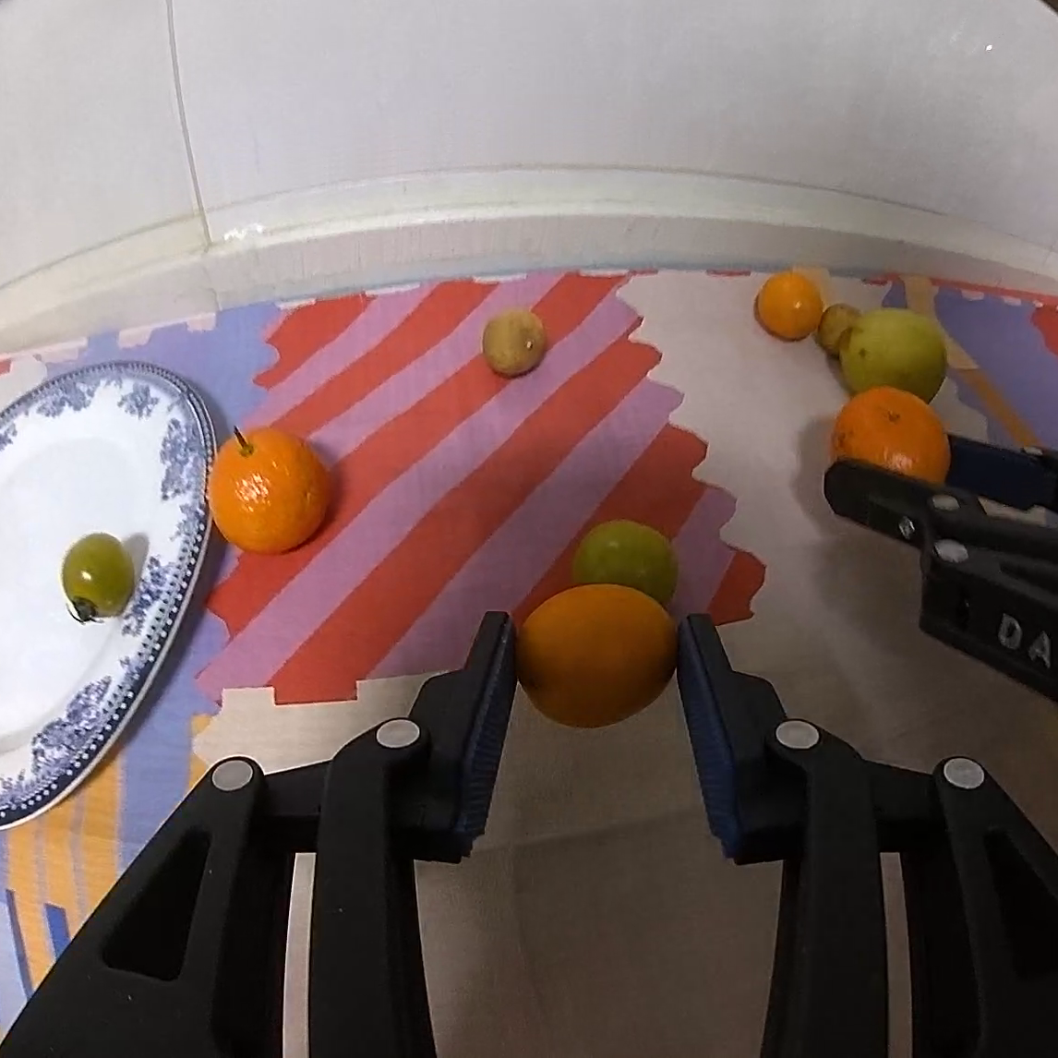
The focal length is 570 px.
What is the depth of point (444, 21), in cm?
17.3
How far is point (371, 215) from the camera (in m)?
0.23
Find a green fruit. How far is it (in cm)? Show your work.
Pixel: (620, 551)
Opposite edges: (579, 546), (677, 570)
Apparent span = sqrt((677 - 579)**2 + (570 - 546)**2) = 101 px
Actual span ~ 2.9 cm
Depth = focal length * actual span / apparent span = 570 * 2.9 / 101 = 16.4 cm
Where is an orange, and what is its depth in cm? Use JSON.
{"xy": [267, 480], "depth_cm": 14.7}
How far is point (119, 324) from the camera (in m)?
0.21
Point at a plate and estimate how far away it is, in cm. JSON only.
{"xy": [107, 447], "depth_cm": 17.6}
